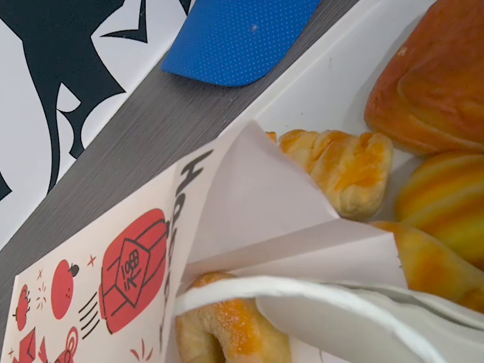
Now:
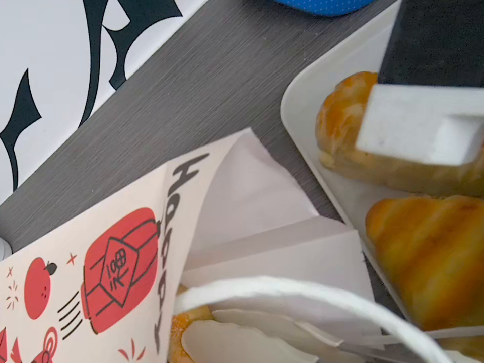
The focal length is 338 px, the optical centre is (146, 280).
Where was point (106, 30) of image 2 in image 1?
[61, 112]
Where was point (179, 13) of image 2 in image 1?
[122, 91]
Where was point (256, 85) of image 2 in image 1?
[189, 145]
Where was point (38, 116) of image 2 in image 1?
[9, 190]
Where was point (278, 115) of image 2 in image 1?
hidden
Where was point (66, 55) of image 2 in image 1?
[28, 137]
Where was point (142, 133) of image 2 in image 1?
[101, 195]
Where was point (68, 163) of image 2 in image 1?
[39, 228]
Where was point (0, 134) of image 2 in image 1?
out of view
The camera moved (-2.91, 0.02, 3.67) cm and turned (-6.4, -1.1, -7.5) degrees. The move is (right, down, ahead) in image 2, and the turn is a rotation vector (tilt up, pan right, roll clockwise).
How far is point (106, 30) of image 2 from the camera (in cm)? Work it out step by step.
Same point in image 1: (61, 112)
Lens distortion: small, but non-square pixels can throw off triangulation
Estimated depth ~ 41.8 cm
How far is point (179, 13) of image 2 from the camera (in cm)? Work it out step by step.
Same point in image 1: (122, 91)
Lens distortion: small, but non-square pixels can throw off triangulation
Estimated depth ~ 42.7 cm
